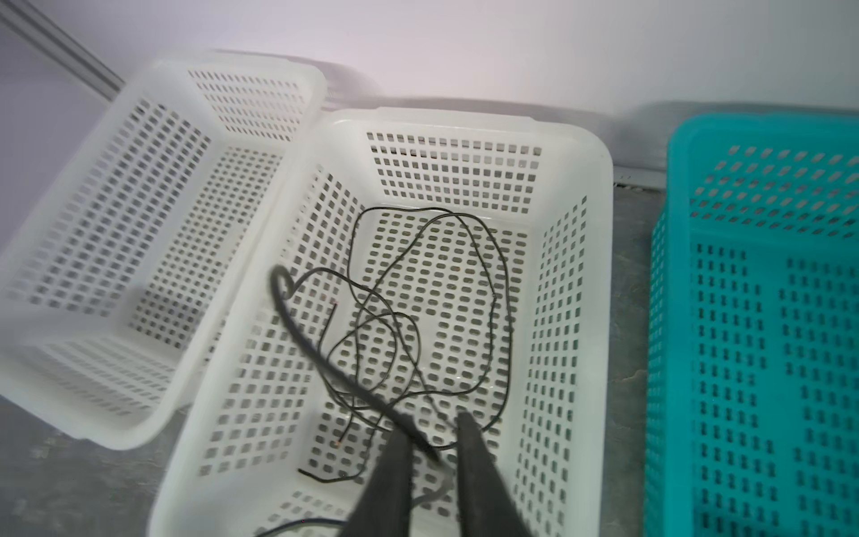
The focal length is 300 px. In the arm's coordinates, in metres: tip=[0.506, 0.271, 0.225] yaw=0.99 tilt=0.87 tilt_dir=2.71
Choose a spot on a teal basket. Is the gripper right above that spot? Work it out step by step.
Teal basket: at (753, 470)
Where the gripper would land: (430, 430)
Error right in the picture ≈ 0.217 m
Error up in the picture ≈ -0.045 m
Picture right, in the arm's axes = (cos(yaw), sin(yaw)) = (cos(0.99), sin(0.99)) = (0.549, 0.836)
Picture up, in the arm's axes = (-sin(yaw), cos(yaw)) = (-0.836, 0.549)
Move = error right · picture right + error up · picture up = 0.217 · (0.549, 0.836) + (-0.045) · (-0.836, 0.549) = (0.157, 0.157) m
Goal = tip + move = (0.506, 0.271) + (0.157, 0.157) = (0.663, 0.428) m
Length of the move = √(0.157² + 0.157²) = 0.222 m
Lined up (within 0.02 m)? 0.222 ≥ 0.02, so no
